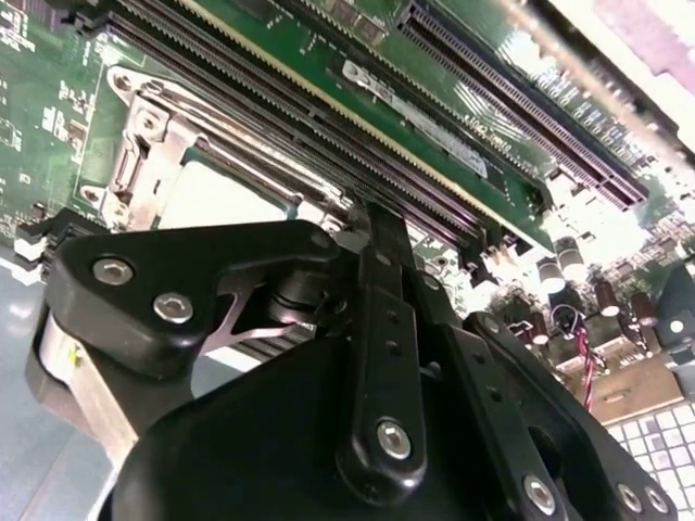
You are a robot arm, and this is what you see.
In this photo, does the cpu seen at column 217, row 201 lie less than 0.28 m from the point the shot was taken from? yes
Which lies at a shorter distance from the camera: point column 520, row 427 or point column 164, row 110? point column 520, row 427
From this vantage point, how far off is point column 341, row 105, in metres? 0.096
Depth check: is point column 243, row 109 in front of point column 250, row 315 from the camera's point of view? no
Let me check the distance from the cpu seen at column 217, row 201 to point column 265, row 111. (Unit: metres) 0.038
